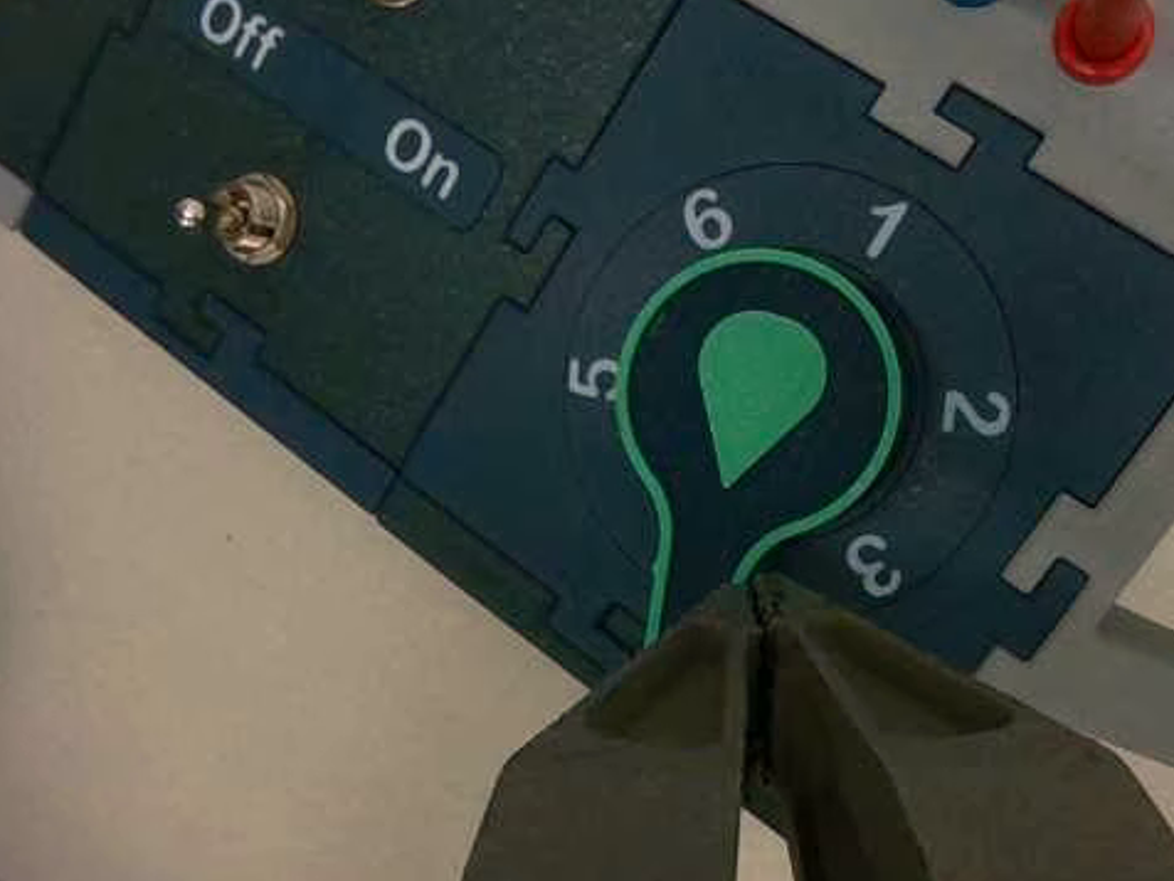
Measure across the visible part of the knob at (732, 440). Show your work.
True size ≈ 4.0 cm
Edges: (627, 455), (901, 418)
Size in pixels = √((901 − 627)² + (455 − 418)²) = 276 px
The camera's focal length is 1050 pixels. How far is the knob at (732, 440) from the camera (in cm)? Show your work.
Depth = focal length × true size ÷ size in pixels = 1050 × 4.0 ÷ 276 = 15.2 cm
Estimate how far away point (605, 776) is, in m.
0.081
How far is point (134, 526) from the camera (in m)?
0.309
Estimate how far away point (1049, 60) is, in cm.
15.5
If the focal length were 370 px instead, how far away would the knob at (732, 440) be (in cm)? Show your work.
Depth = focal length × true size ÷ size in pixels = 370 × 4.0 ÷ 276 = 5.4 cm
